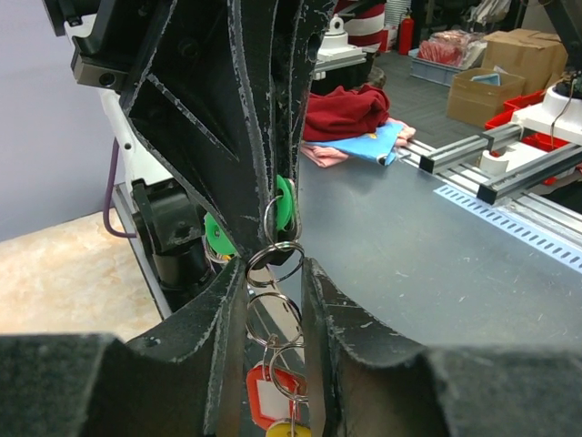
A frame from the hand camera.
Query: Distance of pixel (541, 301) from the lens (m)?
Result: 0.463 meters.
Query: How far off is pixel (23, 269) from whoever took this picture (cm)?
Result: 53.8 centimeters.
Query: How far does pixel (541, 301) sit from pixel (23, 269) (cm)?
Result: 67.5 centimeters.
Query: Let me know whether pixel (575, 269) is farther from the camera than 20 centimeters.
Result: Yes.
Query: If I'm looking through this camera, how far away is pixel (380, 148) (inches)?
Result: 29.3 inches.
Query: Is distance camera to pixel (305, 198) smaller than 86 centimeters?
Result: Yes.
